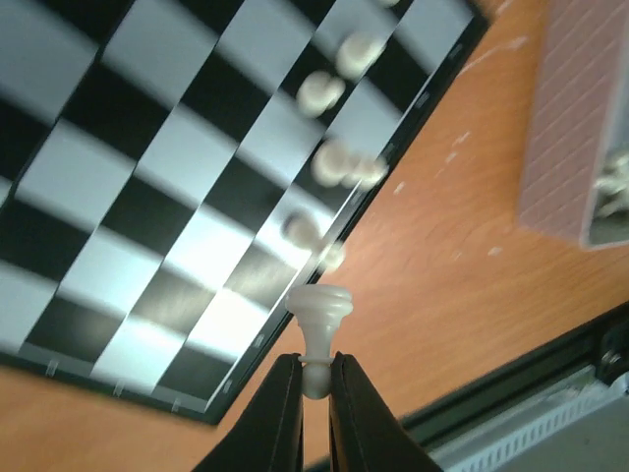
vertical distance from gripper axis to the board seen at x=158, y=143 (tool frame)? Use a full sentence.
Relative to where the jaws point in the wrist view, the board is 0.039 m up.
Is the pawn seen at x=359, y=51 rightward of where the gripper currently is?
yes
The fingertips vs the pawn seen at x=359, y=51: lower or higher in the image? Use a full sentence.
In the image, the fingertips appear lower than the pawn seen at x=359, y=51.
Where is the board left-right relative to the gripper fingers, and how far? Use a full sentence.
Seen from the wrist camera, the board is offset from the fingertips by 0.068 m left.
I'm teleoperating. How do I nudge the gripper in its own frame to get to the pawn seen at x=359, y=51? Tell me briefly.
Go 0.019 m right, 0.075 m up and 0.127 m forward.
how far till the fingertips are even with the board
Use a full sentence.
Only counting the approach direction, the board is forward of the fingertip plane by 0.093 m.
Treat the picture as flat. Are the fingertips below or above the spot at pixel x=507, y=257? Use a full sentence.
In the picture, the fingertips are below the spot at pixel x=507, y=257.
